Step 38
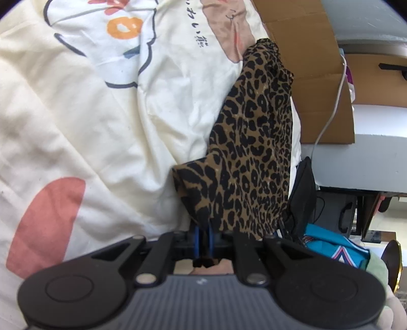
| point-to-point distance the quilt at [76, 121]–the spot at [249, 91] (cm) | 21.9 |
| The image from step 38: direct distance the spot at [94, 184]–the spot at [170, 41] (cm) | 14.1 |
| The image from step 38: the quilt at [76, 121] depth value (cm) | 9.2 |
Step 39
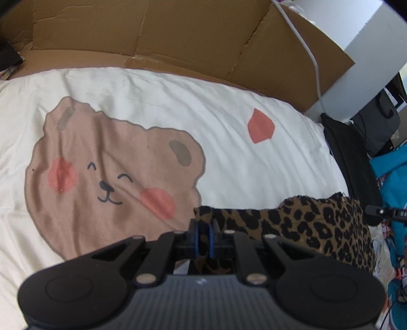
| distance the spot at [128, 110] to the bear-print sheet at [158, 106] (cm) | 4.1 |
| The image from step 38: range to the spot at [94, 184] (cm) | 10.3 |
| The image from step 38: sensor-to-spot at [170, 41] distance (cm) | 14.0 |
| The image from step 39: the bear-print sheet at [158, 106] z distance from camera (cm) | 23.6 |
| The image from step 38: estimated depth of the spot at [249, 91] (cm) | 23.6 |
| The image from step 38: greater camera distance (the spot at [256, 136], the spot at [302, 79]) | spot at [302, 79] |
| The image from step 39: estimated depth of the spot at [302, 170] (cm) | 29.2 |
